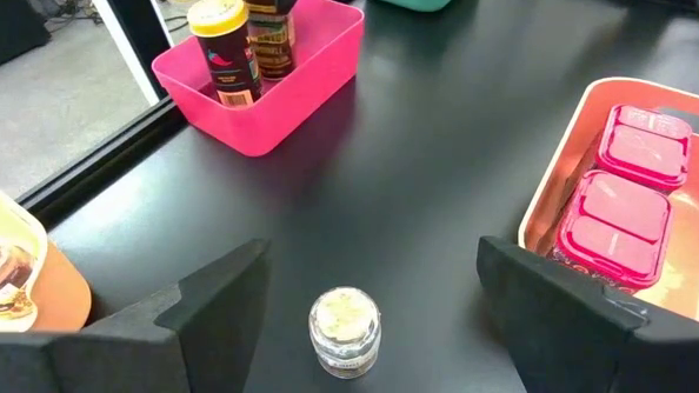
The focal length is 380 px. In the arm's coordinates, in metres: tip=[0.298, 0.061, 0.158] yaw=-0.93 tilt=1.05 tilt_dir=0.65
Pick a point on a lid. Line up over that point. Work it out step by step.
Lid: at (217, 15)
Spot straight below the gripper: (363, 387)
Gap right in the image ≈ -0.113 m
Gap up in the image ≈ 0.249 m
Image right, in the arm's axes = (cos(yaw), sin(yaw)) = (cos(-0.93), sin(-0.93)) = (0.598, -0.802)
Image up, in the arm's axes = (-sin(yaw), cos(yaw)) = (0.802, 0.598)
Move = gap right × image right + gap up × image up = -0.113 × (0.598, -0.802) + 0.249 × (0.802, 0.598) = (0.132, 0.240) m
Target = tip + move = (0.298, 0.061) + (0.132, 0.240) = (0.430, 0.301) m
Distance to move = √(0.132² + 0.240²) = 0.274 m
Lined up to begin with (within 0.02 m)? 0.274 ≥ 0.02, so no
